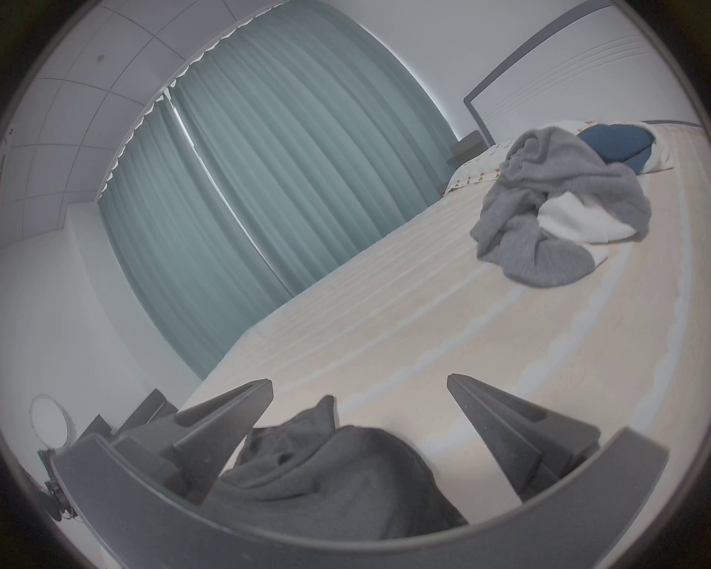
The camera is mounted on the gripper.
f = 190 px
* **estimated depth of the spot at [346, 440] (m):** 0.12
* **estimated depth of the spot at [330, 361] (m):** 0.27
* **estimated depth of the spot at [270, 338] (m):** 0.61
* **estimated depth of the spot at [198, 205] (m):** 1.19
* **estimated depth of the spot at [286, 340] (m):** 0.49
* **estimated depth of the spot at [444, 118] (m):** 1.12
